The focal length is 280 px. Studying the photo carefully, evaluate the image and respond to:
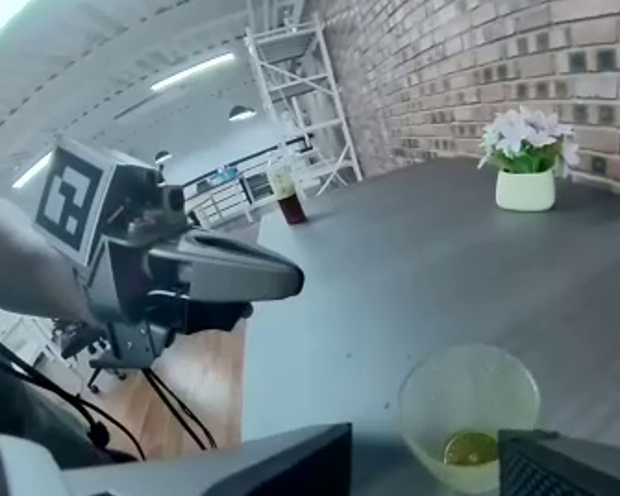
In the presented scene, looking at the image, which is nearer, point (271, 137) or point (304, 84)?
point (304, 84)

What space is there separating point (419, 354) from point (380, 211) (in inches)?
19.52

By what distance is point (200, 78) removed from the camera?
4.616 m

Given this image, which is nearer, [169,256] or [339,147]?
[169,256]

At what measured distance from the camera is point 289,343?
1.262 feet

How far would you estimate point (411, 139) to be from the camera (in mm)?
1395

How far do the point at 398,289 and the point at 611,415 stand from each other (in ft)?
1.007

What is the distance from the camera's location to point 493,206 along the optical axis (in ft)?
1.680

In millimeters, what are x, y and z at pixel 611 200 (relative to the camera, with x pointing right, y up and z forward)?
(594, 131, 353)

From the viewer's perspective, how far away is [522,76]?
556 millimetres

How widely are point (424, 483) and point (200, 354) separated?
2.092 metres

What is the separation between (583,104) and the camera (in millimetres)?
400

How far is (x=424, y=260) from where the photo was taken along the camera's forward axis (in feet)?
1.408

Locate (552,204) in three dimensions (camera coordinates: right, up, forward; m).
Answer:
(0.462, 0.108, 0.413)

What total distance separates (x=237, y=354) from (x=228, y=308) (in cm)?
169.3

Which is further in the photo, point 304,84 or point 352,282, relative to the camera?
point 304,84

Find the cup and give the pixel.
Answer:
[471,400]

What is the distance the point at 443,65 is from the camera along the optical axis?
0.899 meters
